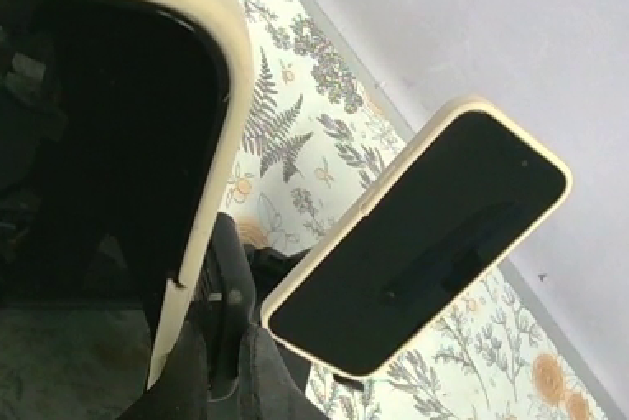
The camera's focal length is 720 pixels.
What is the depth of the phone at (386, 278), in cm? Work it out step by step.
Actual size ≈ 14.8 cm
Edge pixels: (312, 359), (522, 131)
Size in the image = √((522 - 312)² + (359 - 131)²) = 310 px
Distance = focal length · actual size / size in the image = 720 · 14.8 / 310 = 34.4 cm
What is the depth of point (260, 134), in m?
0.47
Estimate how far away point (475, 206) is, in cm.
32.2
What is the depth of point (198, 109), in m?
0.09
